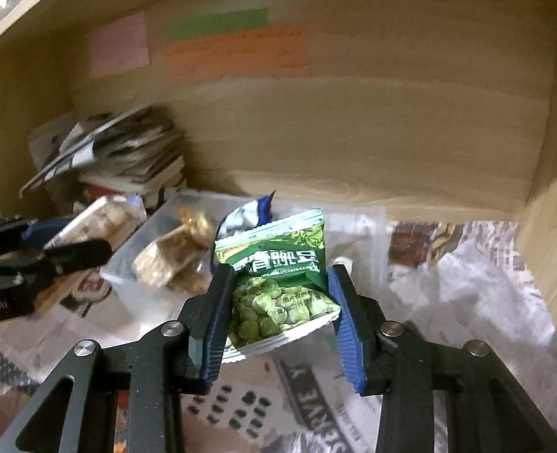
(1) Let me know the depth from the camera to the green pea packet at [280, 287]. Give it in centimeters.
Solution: About 11.4 cm
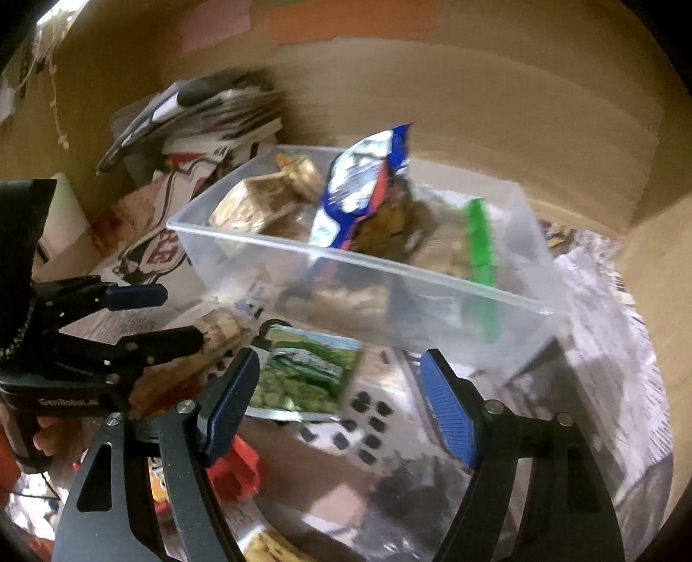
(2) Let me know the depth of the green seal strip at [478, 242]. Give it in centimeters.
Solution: About 11.4 cm
